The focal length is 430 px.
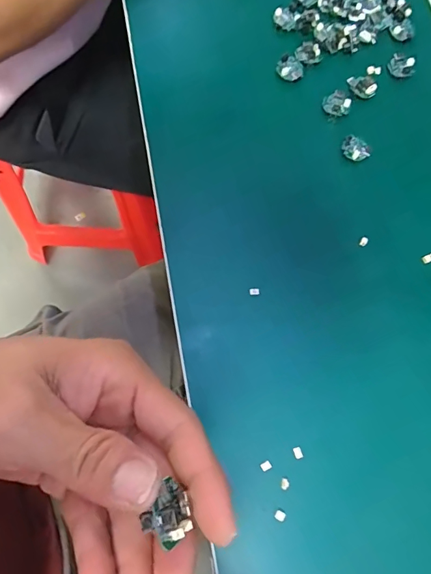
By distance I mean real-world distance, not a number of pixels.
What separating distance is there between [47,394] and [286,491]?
191 millimetres

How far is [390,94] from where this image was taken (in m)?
0.39

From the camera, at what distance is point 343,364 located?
0.32 metres

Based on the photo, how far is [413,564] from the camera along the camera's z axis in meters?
0.28

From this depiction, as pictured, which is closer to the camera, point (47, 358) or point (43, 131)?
point (47, 358)

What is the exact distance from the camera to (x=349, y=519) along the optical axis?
28.6 centimetres

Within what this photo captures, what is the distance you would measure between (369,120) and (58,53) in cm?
36.8

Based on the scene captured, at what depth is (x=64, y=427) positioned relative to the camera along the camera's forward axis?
0.536 ft

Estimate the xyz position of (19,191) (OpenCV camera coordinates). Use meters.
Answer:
(-0.414, -0.201, 0.909)

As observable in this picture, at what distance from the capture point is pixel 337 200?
0.36 metres

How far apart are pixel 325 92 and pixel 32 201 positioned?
92.2 cm

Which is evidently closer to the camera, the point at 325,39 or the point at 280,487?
the point at 280,487

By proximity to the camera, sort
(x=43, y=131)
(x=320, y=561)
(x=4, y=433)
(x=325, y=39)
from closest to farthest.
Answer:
(x=4, y=433) → (x=320, y=561) → (x=325, y=39) → (x=43, y=131)

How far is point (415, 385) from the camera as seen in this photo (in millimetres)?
316

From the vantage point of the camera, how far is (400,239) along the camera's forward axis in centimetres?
34.8

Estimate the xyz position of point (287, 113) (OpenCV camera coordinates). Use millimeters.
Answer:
(64, -155, 384)

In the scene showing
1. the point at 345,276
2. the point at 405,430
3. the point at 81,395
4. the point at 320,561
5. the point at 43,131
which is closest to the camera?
the point at 81,395

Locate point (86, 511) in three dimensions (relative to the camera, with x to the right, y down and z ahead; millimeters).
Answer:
(-54, 93, 179)

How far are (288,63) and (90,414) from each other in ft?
1.15

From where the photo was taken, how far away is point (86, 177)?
622 mm

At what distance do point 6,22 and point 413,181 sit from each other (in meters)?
0.36

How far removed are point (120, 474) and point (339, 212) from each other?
0.27 metres

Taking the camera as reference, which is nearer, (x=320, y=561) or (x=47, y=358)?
(x=47, y=358)
